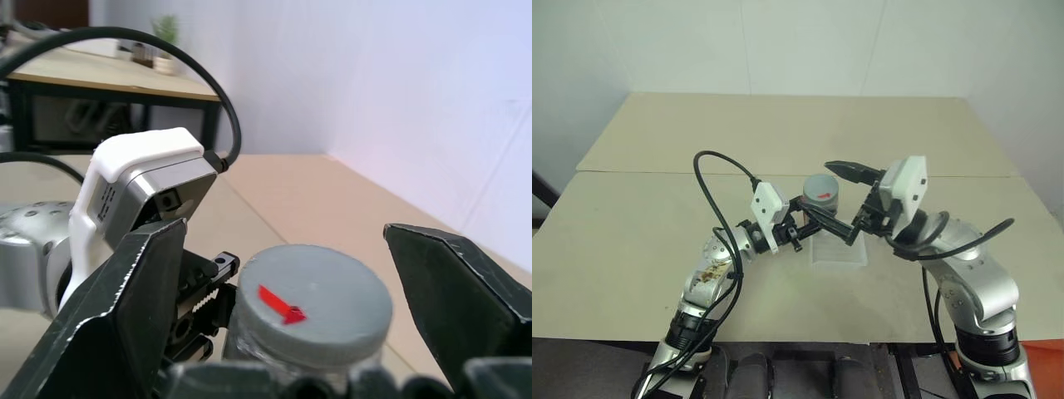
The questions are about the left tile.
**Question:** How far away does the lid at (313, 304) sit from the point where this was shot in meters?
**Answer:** 0.091

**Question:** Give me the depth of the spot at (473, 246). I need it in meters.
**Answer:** 0.073

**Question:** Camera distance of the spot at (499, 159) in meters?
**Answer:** 0.598

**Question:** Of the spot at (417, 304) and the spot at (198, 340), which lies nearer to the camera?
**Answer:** spot at (417, 304)

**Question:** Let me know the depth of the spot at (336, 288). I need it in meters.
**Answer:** 0.098

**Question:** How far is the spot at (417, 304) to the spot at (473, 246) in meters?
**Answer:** 0.022

